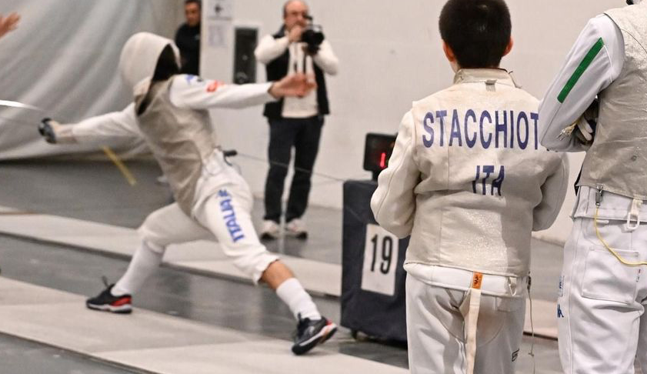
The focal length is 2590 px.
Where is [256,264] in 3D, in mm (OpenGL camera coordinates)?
(-274, -316, -10595)

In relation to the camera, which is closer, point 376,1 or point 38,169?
point 376,1

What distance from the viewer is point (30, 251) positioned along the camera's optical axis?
50.3 feet

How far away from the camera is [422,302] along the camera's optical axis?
595cm

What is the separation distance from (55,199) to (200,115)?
9.76m

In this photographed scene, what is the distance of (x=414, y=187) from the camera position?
20.0 feet

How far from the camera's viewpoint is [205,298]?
42.0 ft

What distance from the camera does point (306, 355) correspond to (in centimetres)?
1031

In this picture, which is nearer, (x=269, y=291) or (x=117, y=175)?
(x=269, y=291)

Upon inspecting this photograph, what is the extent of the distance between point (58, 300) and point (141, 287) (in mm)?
1023

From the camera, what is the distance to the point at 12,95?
1012 inches

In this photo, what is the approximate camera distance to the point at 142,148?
2788 cm

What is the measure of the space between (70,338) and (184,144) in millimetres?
1004

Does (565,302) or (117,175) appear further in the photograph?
(117,175)

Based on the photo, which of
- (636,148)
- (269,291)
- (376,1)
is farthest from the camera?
(376,1)

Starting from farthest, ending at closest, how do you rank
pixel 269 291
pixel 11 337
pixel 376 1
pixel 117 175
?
pixel 117 175 → pixel 376 1 → pixel 269 291 → pixel 11 337

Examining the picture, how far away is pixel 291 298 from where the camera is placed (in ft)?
34.3

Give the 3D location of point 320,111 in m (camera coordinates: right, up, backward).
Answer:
(-0.02, 0.51, -17.51)

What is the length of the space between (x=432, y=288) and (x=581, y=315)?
0.50m

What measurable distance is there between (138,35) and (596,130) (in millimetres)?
5890

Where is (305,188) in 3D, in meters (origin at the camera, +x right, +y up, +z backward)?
(-0.13, -0.01, -17.78)

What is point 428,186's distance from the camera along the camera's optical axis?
6.01 m

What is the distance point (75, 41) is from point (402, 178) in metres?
20.7
